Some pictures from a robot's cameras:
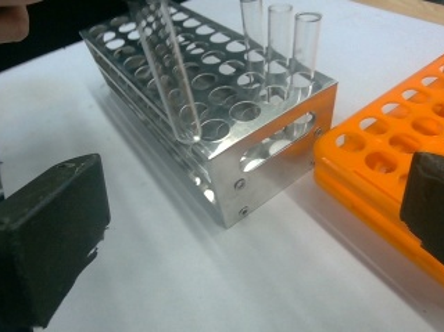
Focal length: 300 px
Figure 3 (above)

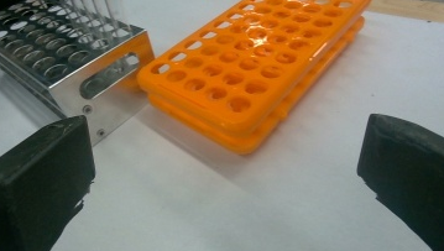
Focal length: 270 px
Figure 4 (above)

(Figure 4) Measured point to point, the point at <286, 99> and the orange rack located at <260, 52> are 52 mm apart.
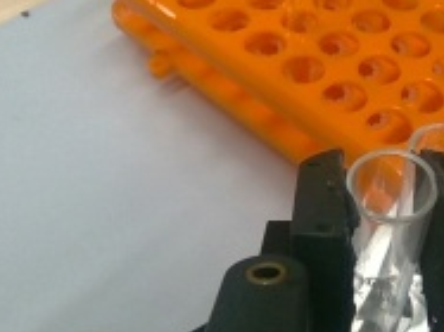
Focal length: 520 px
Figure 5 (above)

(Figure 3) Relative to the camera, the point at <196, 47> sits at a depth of 246 mm.
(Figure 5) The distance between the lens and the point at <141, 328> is 206 mm.
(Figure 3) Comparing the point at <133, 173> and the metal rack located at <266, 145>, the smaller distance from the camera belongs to the metal rack located at <266, 145>.
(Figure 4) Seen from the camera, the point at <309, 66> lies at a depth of 233 mm.
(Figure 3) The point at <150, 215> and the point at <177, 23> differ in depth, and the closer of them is the point at <150, 215>.
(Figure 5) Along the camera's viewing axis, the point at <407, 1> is 237 mm out.
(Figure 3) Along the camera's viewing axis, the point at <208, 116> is 185 mm out.
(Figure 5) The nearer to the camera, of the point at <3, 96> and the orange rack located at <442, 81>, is the orange rack located at <442, 81>.
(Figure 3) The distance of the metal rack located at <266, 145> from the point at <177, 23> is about 165 mm.
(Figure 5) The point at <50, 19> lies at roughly 327 mm from the camera.
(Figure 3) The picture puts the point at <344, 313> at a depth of 167 mm.
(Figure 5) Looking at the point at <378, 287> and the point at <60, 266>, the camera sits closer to the point at <378, 287>.
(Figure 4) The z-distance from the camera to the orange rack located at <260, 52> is 248 mm.
